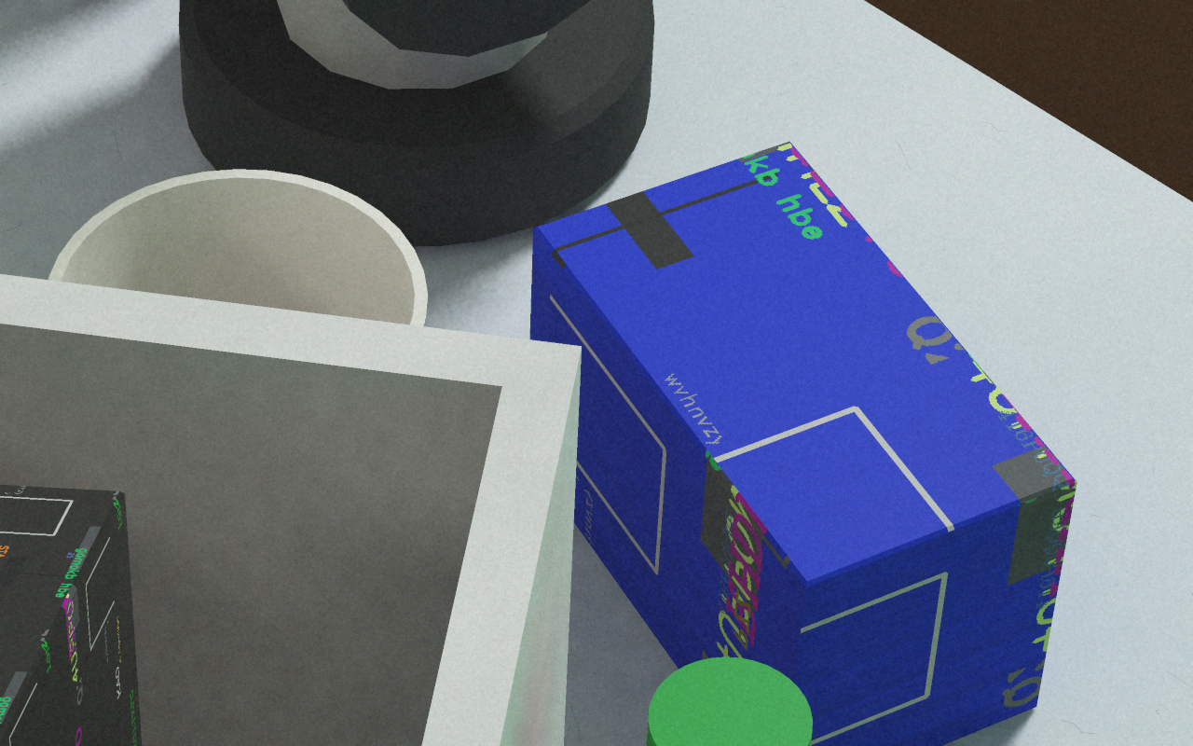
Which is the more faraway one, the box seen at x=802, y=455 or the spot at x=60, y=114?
The spot at x=60, y=114.
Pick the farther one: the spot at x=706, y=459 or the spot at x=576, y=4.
The spot at x=576, y=4.
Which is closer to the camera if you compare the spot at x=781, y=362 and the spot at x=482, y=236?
The spot at x=781, y=362.
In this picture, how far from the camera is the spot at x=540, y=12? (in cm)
97.9 cm.
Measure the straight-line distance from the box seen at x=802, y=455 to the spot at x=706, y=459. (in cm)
2.1 cm.
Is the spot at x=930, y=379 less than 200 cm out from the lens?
Yes.
